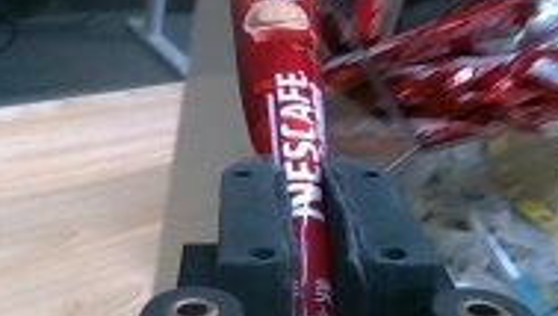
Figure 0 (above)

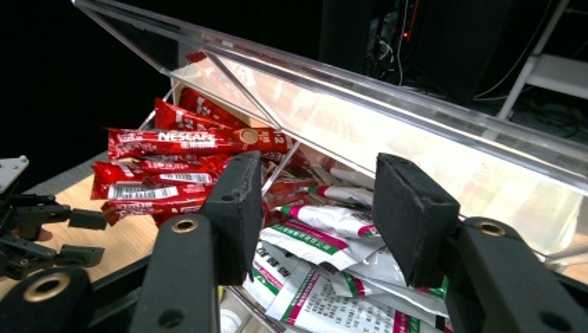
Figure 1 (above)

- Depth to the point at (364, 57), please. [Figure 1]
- The camera is 142.2 cm from the point at (364, 57).
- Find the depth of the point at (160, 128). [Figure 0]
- The camera is 57.5 cm from the point at (160, 128).
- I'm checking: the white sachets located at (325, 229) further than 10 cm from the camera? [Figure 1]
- yes
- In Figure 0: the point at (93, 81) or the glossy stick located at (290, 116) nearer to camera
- The glossy stick located at (290, 116) is closer to the camera.
